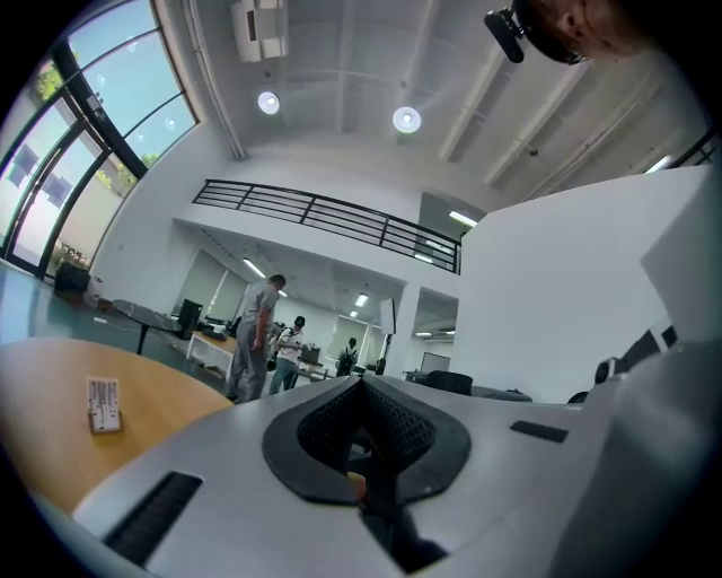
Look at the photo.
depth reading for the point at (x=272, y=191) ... 2.71 meters
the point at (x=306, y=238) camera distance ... 2.35 meters
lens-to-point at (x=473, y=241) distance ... 2.34 meters
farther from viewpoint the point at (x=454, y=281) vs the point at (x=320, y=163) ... The point at (x=320, y=163)
